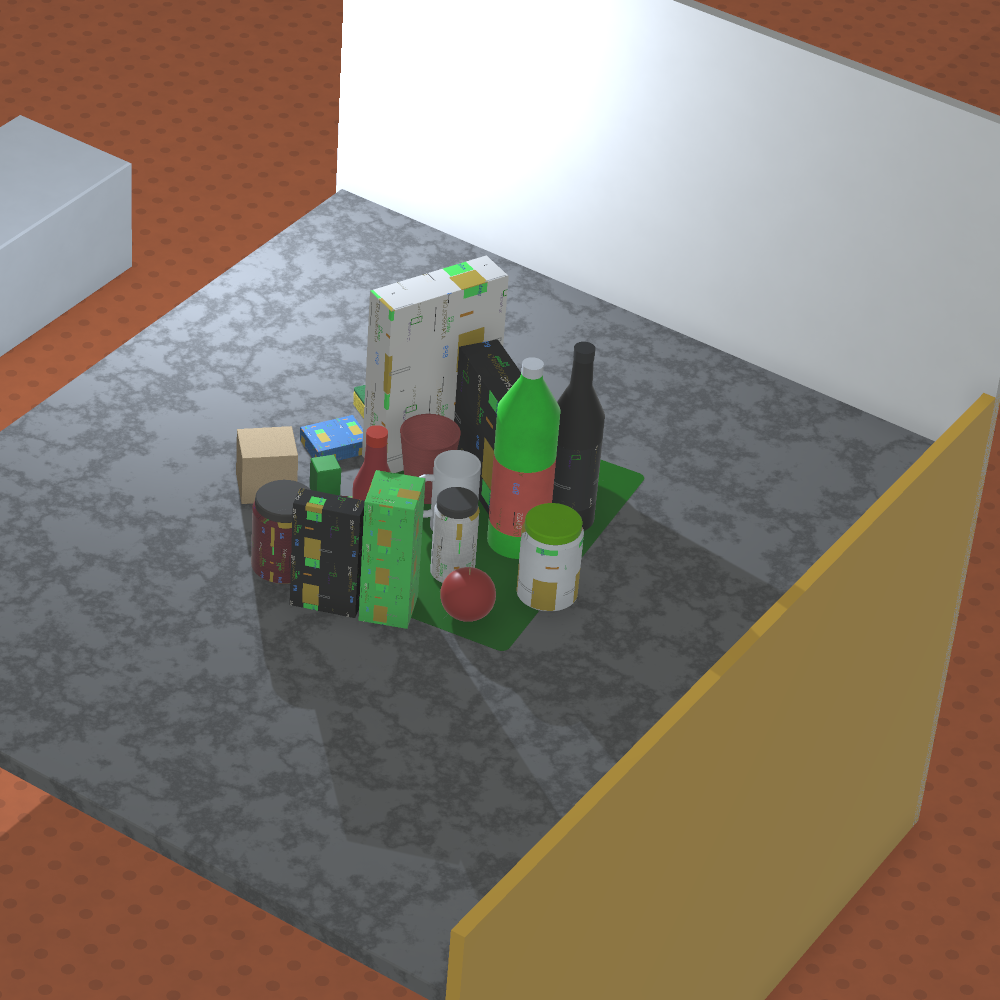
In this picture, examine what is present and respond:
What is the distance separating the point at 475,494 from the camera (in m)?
4.596

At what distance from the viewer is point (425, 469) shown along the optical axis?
15.557 ft

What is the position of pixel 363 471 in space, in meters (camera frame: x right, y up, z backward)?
(-0.189, 0.039, -4.564)

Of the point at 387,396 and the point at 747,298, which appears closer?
the point at 387,396

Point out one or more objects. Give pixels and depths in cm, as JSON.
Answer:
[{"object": "box", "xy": [333, 438], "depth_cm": 485.9}, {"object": "cup", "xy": [426, 444], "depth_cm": 480.5}]

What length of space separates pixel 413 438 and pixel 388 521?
35.5 centimetres

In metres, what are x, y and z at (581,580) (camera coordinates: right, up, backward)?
(0.115, -0.114, -4.675)

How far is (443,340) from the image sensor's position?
474.3cm

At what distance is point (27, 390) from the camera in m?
6.214

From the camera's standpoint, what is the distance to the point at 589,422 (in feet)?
15.236

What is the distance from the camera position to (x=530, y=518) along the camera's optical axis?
4560 mm

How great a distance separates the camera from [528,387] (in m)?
4.551

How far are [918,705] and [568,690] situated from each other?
0.891m

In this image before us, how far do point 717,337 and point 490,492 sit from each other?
575 mm

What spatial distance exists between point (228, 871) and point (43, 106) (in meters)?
3.196

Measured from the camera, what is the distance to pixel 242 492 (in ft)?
15.580
